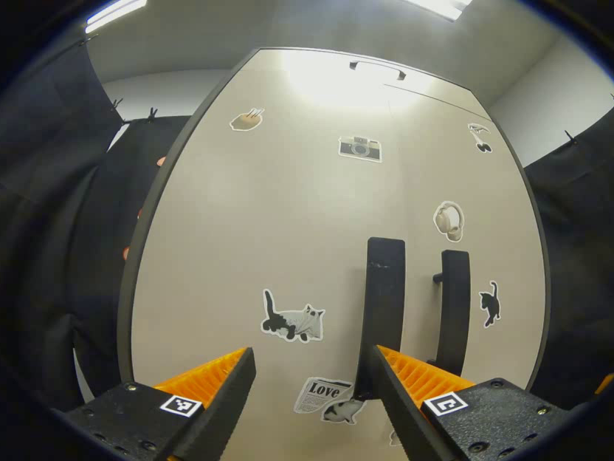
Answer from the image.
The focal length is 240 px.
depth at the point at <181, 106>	137 centimetres.
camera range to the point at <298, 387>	16 centimetres.
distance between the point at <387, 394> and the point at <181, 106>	200 centimetres.
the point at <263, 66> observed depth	32 centimetres.
